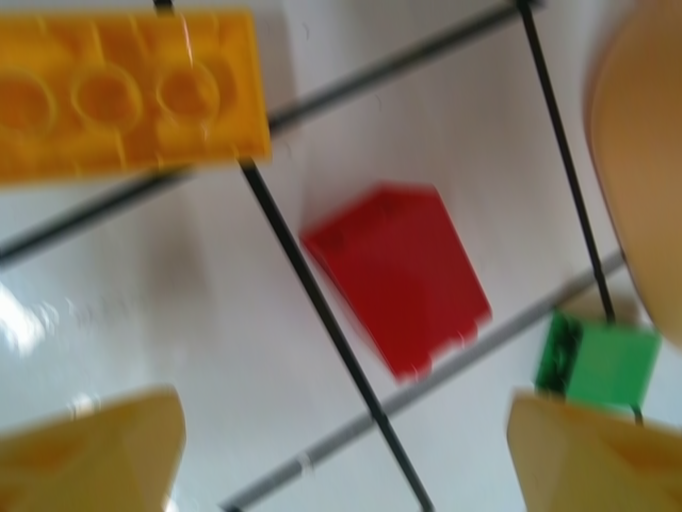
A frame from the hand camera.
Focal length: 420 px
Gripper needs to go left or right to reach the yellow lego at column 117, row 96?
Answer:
left
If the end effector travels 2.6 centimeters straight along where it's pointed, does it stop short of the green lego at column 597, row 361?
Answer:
yep
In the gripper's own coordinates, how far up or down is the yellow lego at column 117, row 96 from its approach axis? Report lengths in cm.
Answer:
6.3 up
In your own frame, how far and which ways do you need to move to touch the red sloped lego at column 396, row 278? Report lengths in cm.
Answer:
1.2 right, then 2.4 up, then 1.7 forward
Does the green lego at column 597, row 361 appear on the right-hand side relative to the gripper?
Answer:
yep
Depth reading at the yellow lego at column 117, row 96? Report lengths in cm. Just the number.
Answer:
9.5
